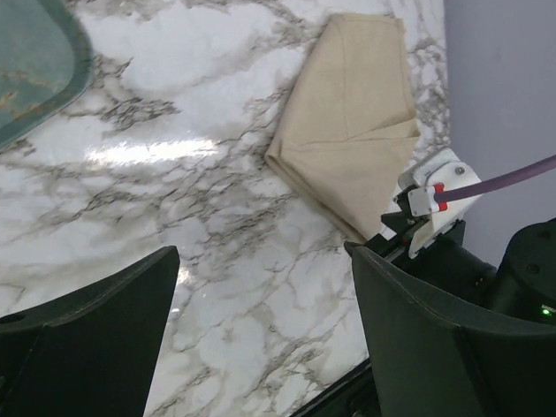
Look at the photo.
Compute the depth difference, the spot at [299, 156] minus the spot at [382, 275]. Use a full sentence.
The spot at [299, 156] sits deeper in the scene than the spot at [382, 275], by 286 mm.
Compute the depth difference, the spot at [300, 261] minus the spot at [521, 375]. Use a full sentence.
The spot at [300, 261] sits deeper in the scene than the spot at [521, 375], by 381 mm.
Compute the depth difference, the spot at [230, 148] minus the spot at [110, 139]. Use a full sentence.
The spot at [230, 148] sits deeper in the scene than the spot at [110, 139], by 73 mm.
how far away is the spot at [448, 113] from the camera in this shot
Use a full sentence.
Along the camera's viewing axis, the spot at [448, 113] is 664 mm out.
